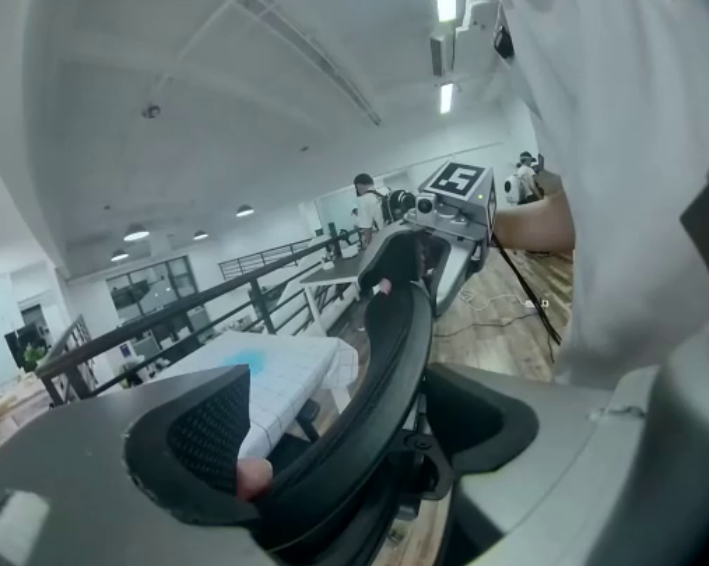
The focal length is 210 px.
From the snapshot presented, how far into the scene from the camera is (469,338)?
1832 millimetres

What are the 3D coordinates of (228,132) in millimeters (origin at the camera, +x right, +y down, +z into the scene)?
(-2236, -2707, 2823)

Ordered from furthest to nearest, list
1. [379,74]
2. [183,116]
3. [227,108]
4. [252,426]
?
[379,74], [227,108], [183,116], [252,426]

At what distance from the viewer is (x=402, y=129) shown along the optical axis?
4.538 metres

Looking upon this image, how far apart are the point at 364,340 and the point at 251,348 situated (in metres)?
1.508

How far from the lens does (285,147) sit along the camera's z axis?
13.972 ft

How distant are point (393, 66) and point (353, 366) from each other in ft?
13.853

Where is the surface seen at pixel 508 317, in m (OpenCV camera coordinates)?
(1.513, 0.372, 1.894)

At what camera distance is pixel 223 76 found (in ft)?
5.241

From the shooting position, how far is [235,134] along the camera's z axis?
301.2 centimetres

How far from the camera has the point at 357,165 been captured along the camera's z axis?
5.206 metres

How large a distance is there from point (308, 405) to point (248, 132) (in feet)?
14.750

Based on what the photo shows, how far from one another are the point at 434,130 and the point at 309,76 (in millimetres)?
3473

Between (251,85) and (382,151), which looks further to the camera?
(382,151)

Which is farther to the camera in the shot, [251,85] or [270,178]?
[270,178]

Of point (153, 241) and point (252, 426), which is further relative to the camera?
point (153, 241)

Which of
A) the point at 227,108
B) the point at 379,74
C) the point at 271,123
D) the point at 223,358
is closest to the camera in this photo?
the point at 223,358

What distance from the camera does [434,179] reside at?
234 mm

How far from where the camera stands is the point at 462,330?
1.976 metres

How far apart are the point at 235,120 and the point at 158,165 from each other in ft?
5.810

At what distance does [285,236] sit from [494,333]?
530.5 cm

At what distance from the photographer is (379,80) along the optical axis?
2775mm

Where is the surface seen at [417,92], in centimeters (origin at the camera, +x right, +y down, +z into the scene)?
(145.2, -391.9, 337.3)
